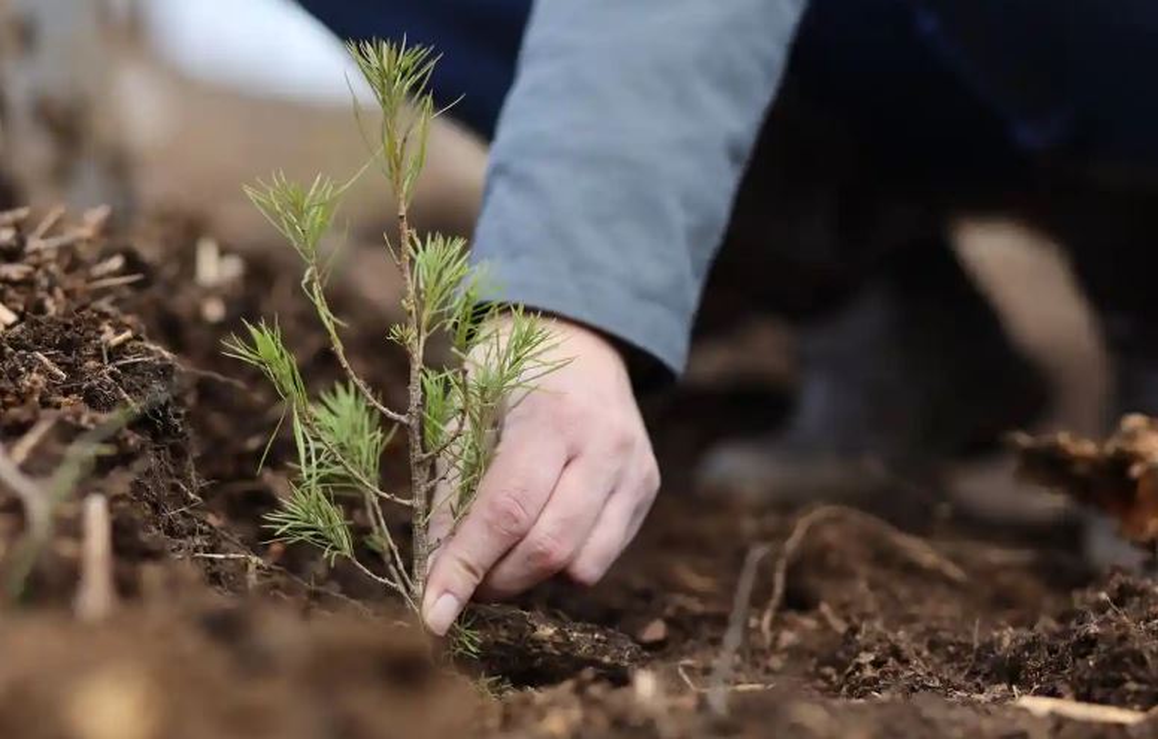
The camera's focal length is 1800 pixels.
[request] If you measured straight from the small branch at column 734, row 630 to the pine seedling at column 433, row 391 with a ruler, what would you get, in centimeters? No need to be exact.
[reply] Close to 15 cm.
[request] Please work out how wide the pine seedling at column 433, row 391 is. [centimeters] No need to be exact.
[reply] About 13 cm, judging by the image.
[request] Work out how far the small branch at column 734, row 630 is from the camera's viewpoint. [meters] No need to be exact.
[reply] Close to 0.71 m.
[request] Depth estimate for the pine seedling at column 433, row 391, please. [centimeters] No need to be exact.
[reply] The camera is 70 cm from the pine seedling at column 433, row 391.
